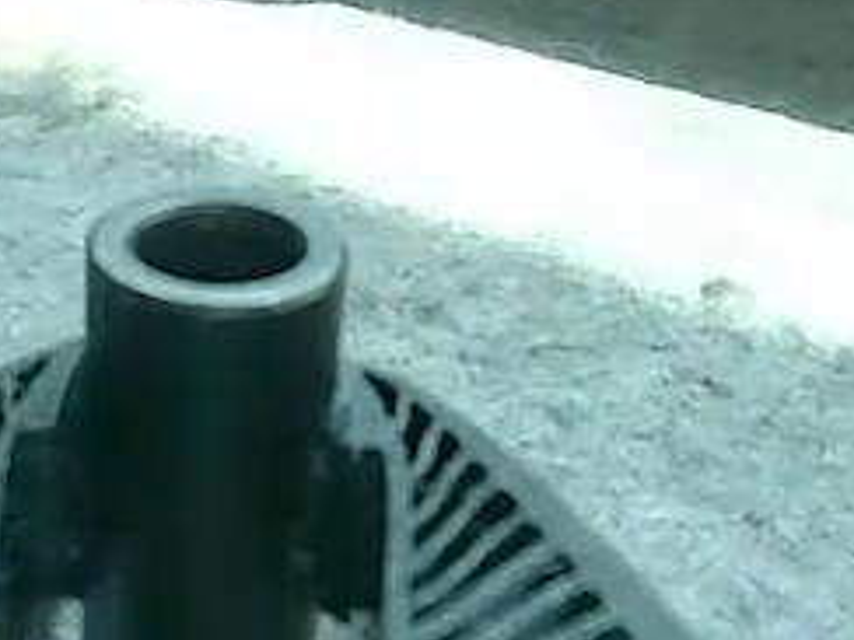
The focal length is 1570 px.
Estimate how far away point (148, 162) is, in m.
0.386
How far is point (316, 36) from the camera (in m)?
0.436
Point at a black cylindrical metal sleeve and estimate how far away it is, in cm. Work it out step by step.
Pixel: (218, 299)
Edge pixels: (70, 445), (315, 467)
Size in the image = √((315 - 70)² + (467 - 445)²) = 246 px
True size ≈ 1.8 cm
Distance from the camera = focal length · true size / size in the image = 1570 · 1.8 / 246 = 11.5 cm
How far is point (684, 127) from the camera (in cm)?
39.1
